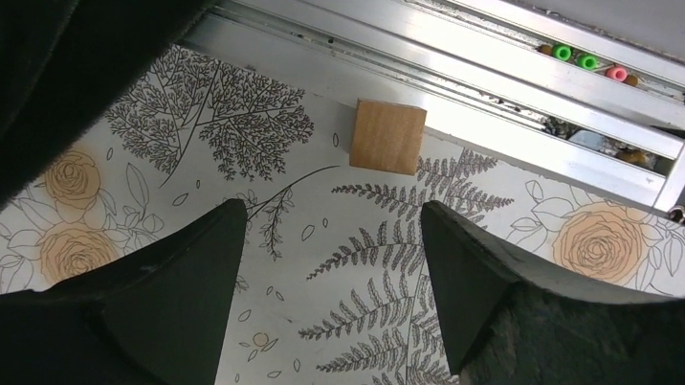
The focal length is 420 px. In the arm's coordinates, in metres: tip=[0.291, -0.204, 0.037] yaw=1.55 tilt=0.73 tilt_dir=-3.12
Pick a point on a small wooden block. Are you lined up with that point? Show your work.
Small wooden block: pixel (388, 130)
Going straight down, the gripper lands at: (336, 190)
Error right in the picture ≈ 0.020 m
Error up in the picture ≈ 0.027 m
Picture right, in the arm's axes = (cos(yaw), sin(yaw)) = (cos(1.55), sin(1.55)) = (0.021, 1.000)
Picture up, in the arm's axes = (-sin(yaw), cos(yaw)) = (-1.000, 0.021)
Move = error right * picture right + error up * picture up = 0.020 * (0.021, 1.000) + 0.027 * (-1.000, 0.021) = (-0.027, 0.021) m
Goal = tip + move = (0.291, -0.204) + (-0.027, 0.021) = (0.264, -0.183) m
Distance to move = sqrt((-0.027)^2 + 0.021^2) = 0.034 m
Lined up (within 0.02 m)? 0.034 >= 0.02, so no
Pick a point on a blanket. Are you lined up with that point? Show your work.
Blanket: pixel (61, 2)
Going straight down, the gripper lands at: (336, 190)
Error right in the picture ≈ -0.105 m
Error up in the picture ≈ 0.078 m
Picture right, in the arm's axes = (cos(yaw), sin(yaw)) = (cos(1.55), sin(1.55)) = (0.021, 1.000)
Picture up, in the arm's axes = (-sin(yaw), cos(yaw)) = (-1.000, 0.021)
Move = error right * picture right + error up * picture up = -0.105 * (0.021, 1.000) + 0.078 * (-1.000, 0.021) = (-0.080, -0.103) m
Goal = tip + move = (0.291, -0.204) + (-0.080, -0.103) = (0.211, -0.307) m
Distance to move = sqrt((-0.080)^2 + (-0.103)^2) = 0.130 m
Lined up (within 0.02 m)? 0.130 >= 0.02, so no
